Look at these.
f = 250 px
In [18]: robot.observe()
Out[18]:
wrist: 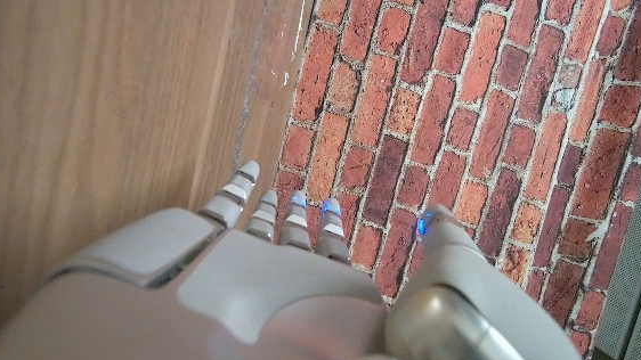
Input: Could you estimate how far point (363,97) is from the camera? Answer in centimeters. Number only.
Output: 55.7
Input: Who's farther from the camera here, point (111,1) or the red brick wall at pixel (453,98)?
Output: red brick wall at pixel (453,98)
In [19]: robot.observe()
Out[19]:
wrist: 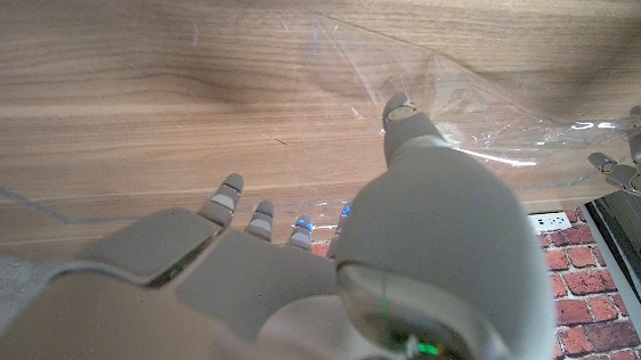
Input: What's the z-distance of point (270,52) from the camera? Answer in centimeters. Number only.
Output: 21.7
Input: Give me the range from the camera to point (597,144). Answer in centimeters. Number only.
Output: 42.9
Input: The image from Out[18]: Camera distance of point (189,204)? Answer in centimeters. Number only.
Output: 22.2
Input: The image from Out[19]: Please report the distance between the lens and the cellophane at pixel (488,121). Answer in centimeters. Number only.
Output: 33.0
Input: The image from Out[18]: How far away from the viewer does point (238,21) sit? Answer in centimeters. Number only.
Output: 23.4
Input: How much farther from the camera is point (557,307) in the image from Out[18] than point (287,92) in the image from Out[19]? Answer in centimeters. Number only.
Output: 33.5
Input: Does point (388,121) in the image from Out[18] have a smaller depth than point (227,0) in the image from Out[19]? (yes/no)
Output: No.
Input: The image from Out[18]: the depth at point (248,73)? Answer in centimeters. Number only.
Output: 28.1
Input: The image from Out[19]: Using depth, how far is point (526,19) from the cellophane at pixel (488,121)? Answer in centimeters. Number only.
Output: 13.1
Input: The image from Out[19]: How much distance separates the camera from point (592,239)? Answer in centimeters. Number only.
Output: 84.4
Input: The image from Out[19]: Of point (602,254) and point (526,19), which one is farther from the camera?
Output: point (602,254)
